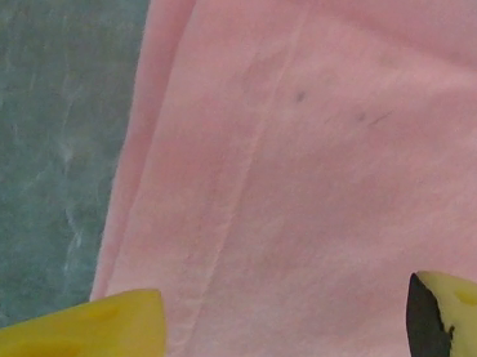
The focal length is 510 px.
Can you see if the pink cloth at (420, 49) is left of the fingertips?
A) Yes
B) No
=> B
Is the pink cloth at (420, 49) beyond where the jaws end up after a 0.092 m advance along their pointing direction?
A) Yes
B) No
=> B
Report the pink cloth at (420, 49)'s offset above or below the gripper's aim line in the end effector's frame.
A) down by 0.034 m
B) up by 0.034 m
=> B
